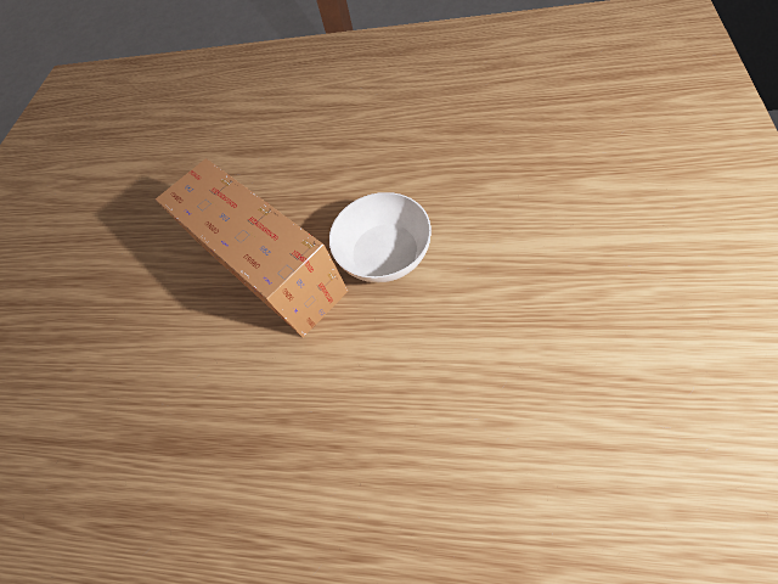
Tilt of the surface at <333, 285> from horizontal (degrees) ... 90
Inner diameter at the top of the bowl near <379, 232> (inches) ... 4.9
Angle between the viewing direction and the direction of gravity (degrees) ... 29
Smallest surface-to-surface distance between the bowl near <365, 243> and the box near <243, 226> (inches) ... 0.3
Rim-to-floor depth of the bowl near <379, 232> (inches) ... 1.6
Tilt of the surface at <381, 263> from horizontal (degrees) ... 0
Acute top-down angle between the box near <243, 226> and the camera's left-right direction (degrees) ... 42
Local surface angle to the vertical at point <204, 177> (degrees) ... 90
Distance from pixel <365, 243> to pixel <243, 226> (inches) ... 6.3
